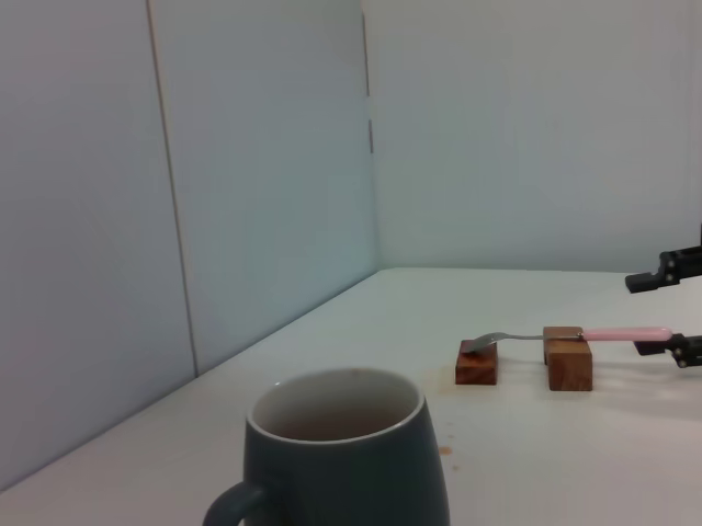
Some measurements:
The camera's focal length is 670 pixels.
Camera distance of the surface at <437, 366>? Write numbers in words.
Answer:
Fifty-five centimetres.
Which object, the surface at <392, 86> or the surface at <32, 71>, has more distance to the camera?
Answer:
The surface at <392, 86>.
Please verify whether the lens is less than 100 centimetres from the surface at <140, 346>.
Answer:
Yes.
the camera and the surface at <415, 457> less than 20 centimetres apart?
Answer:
No.
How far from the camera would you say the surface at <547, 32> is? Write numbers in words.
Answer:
Seventy-five centimetres.
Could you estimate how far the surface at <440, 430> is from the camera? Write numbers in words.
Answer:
Forty-four centimetres.
